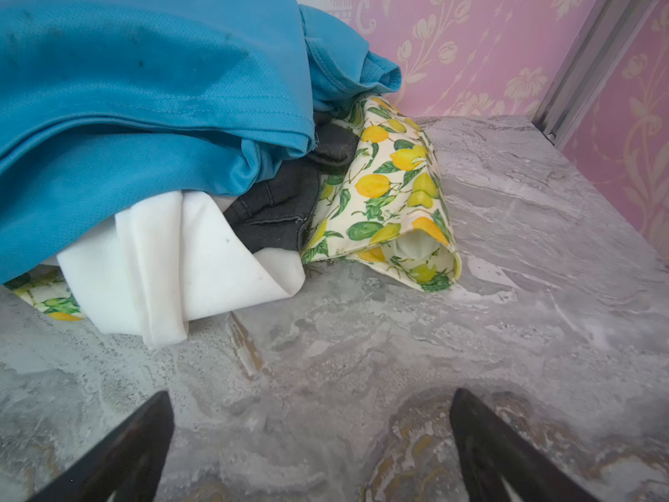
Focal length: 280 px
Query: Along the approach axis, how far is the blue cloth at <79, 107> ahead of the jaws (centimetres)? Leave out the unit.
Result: 9.4
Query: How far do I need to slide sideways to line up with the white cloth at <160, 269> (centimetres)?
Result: 7.6 to the left
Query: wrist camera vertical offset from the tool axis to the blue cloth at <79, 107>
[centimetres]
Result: 8.2 up
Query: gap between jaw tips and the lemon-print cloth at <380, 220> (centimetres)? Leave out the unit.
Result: 12.3
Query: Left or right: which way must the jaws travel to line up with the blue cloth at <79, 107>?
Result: left
